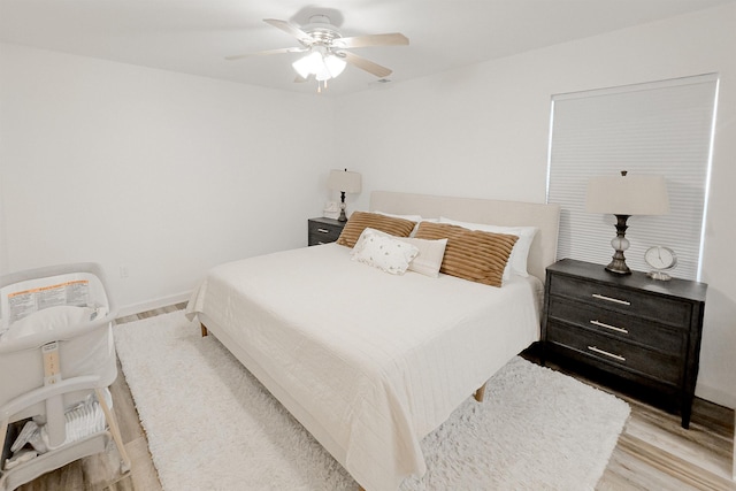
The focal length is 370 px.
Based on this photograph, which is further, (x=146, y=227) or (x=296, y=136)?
(x=296, y=136)

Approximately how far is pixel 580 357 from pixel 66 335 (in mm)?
2917

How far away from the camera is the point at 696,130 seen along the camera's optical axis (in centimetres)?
234

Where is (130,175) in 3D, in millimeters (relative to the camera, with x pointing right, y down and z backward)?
(-2302, -680, -3557)

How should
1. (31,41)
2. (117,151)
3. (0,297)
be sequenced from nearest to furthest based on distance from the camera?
(0,297), (31,41), (117,151)

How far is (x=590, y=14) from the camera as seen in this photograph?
90.0 inches

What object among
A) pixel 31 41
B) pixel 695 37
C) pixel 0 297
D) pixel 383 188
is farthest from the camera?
pixel 383 188

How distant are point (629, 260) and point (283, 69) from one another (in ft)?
11.1

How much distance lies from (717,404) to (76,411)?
12.2ft

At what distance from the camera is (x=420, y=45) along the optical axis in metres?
2.82

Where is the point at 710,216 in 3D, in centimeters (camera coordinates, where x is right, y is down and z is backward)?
(215, -18, -230)

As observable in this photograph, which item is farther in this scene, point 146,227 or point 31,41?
point 146,227

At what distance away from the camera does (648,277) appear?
8.00 ft

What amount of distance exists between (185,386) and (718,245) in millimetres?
3527

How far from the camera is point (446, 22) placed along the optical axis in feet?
7.82

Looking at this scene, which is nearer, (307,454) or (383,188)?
(307,454)

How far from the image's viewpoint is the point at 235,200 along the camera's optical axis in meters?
4.31

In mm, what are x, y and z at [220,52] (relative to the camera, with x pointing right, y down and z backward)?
(-1226, -1603, -3043)

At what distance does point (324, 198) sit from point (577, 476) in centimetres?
416

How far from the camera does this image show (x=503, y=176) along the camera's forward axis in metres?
3.29

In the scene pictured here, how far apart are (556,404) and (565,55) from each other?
2.53 m

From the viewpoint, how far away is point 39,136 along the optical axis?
10.0 feet

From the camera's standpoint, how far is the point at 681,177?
7.88ft
